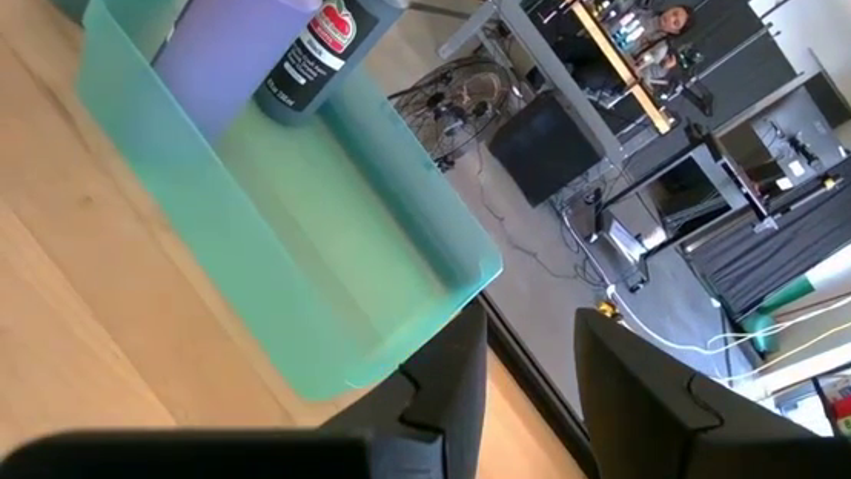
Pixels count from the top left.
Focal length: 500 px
how far to the purple bottle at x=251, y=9 from the fingertips Answer: Looks like 22.0 cm.
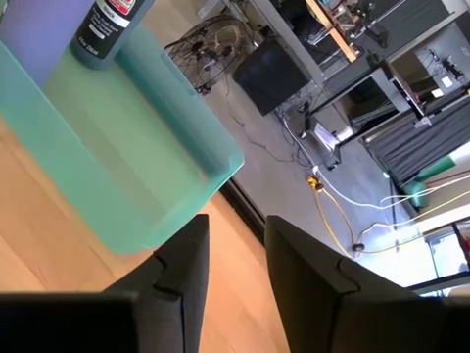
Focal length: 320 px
how far to the tray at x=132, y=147 from the fingertips Answer: Looks like 27.0 cm.
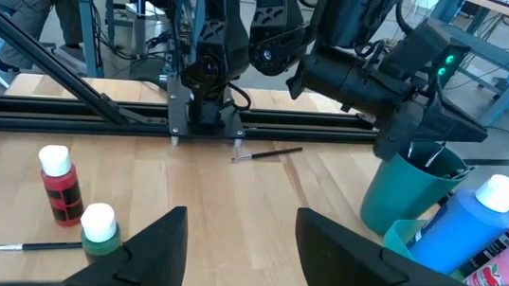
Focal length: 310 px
how far to the red paint bottle from the fingertips Answer: Looks like 26.3 cm.
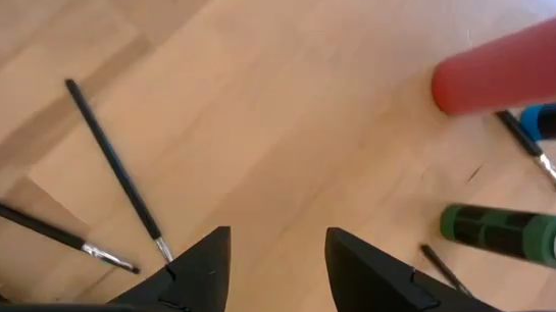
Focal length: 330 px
how far to the pink bottle from the fingertips Answer: Looks like 20.1 cm.
